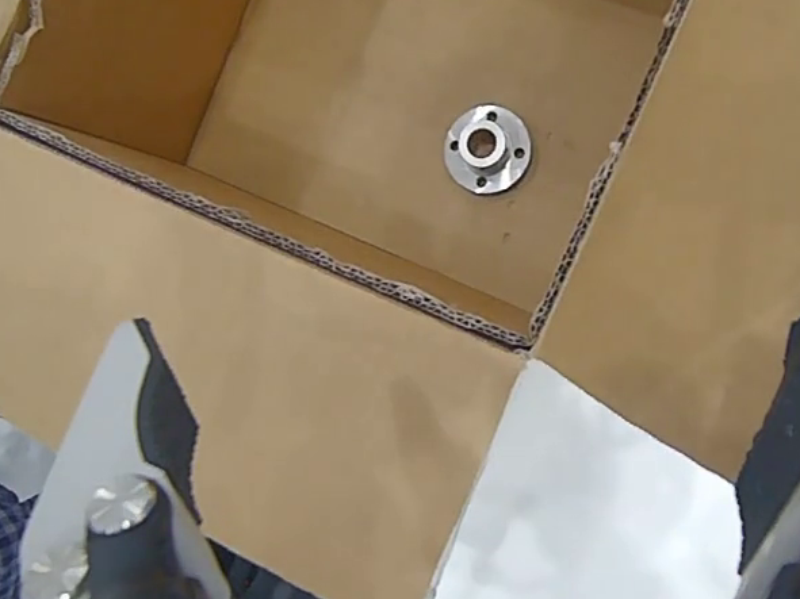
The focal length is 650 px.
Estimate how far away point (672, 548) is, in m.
0.401
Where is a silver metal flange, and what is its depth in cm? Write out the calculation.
Location: (486, 153)
Edge pixels: (487, 104), (487, 194)
Span in pixels = 194 - 104 = 90 px
True span ≈ 5.7 cm
Distance = focal length · true span / span in pixels = 650 · 5.7 / 90 = 41.2 cm
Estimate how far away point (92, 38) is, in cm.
35.0
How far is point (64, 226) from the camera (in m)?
0.292
